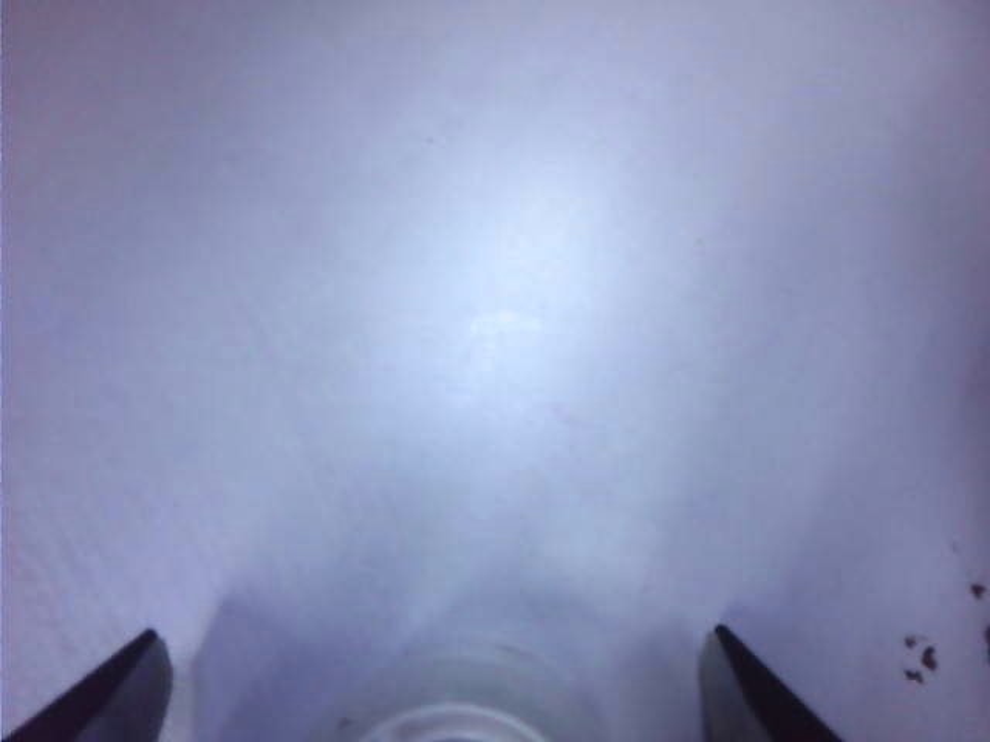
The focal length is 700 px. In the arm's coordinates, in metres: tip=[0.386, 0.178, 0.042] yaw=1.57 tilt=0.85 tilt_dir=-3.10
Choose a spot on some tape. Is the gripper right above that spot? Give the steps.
Tape: pixel (450, 716)
Spot straight below the gripper: (449, 636)
Gap right in the image ≈ 0.000 m
Gap up in the image ≈ -0.011 m
Image right, in the arm's axes = (cos(yaw), sin(yaw)) = (cos(1.57), sin(1.57)) = (0.001, 1.000)
Image up, in the arm's axes = (-sin(yaw), cos(yaw)) = (-1.000, 0.001)
Move = gap right × image right + gap up × image up = 0.000 × (0.001, 1.000) + (-0.011) × (-1.000, 0.001) = (0.011, 0.000) m
New position = tip + move = (0.386, 0.178) + (0.011, 0.000) = (0.397, 0.178) m
Length of the move = √(0.011² + 0.000²) = 0.011 m
Lined up (within 0.02 m)? 0.011 < 0.02, so yes
